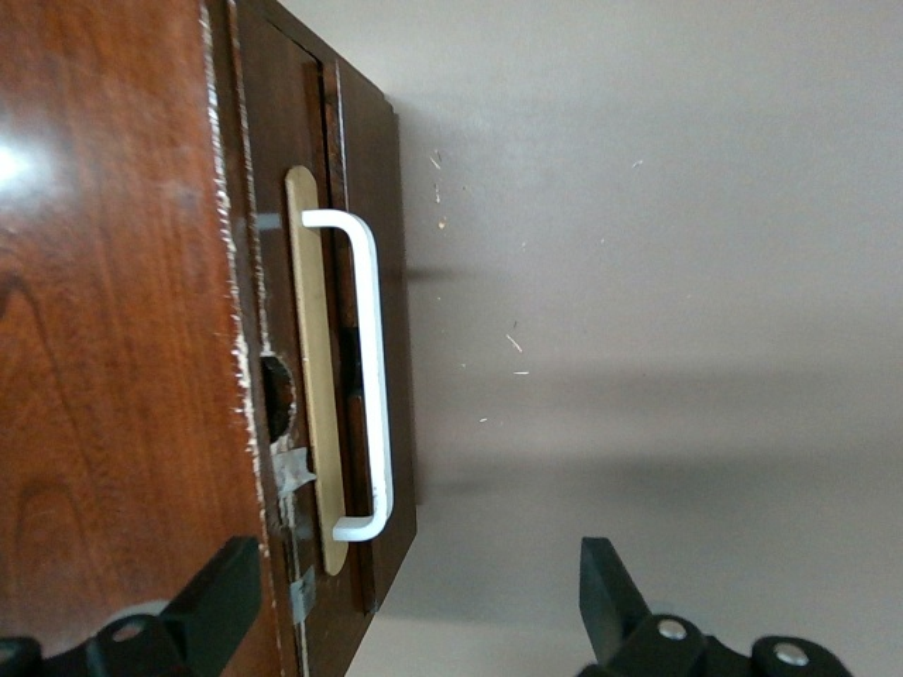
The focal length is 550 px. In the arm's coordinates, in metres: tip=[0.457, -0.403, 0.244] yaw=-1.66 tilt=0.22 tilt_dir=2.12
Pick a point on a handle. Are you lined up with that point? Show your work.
Handle: at (371, 380)
Going straight down, the gripper lands at: (502, 354)
Gap right in the picture ≈ -0.046 m
Gap up in the picture ≈ 0.025 m (measured parallel to the ground, though from here the point appears below the landing spot)
Picture right, in the arm's axes = (cos(yaw), sin(yaw)) = (cos(-1.66), sin(-1.66)) = (-0.089, -0.996)
Picture up, in the arm's axes = (-sin(yaw), cos(yaw)) = (0.996, -0.089)
Move = gap right × picture right + gap up × picture up = -0.046 × (-0.089, -0.996) + 0.025 × (0.996, -0.089) = (0.029, 0.044) m
Goal = tip + move = (0.457, -0.403) + (0.029, 0.044) = (0.486, -0.359) m
Length of the move = √(0.029² + 0.044²) = 0.053 m
Lined up (within 0.02 m)? 0.053 ≥ 0.02, so no
